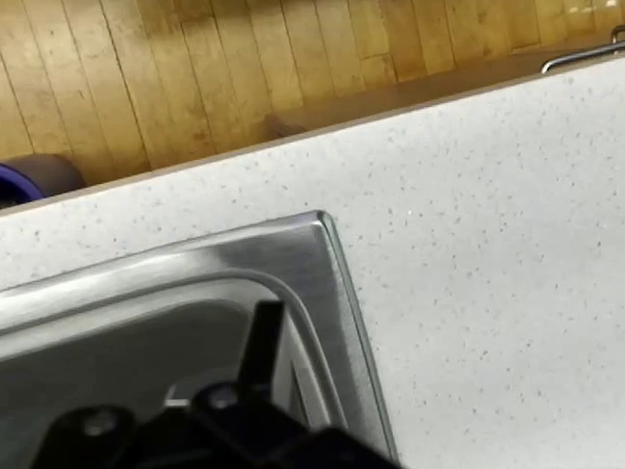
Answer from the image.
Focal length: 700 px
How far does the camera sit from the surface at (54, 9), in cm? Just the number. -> 118.6
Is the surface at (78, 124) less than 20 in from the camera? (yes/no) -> No
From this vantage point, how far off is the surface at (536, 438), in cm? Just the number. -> 48.0
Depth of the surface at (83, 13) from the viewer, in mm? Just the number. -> 1194
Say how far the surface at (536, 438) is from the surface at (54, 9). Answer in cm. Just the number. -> 104.8
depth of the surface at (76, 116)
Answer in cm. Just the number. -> 122.4
